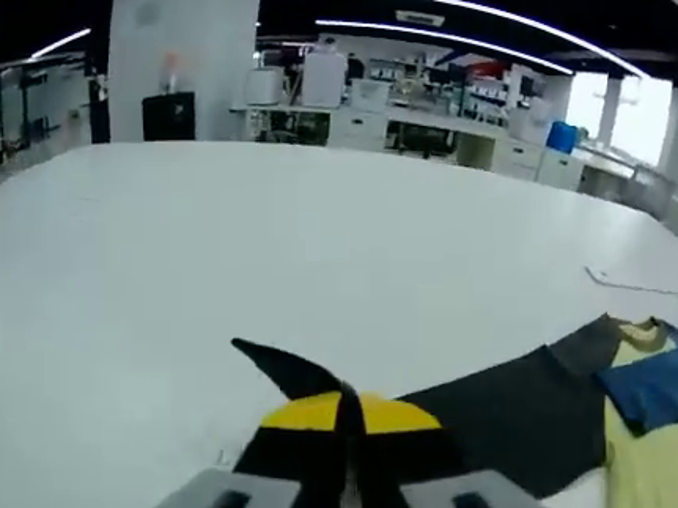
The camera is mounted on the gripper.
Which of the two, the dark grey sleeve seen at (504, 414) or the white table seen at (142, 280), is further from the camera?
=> the white table
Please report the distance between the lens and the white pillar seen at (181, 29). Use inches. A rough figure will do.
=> 71 inches
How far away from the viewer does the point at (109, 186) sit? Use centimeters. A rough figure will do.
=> 64 centimeters
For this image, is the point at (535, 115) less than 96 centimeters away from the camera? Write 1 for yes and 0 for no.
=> 0
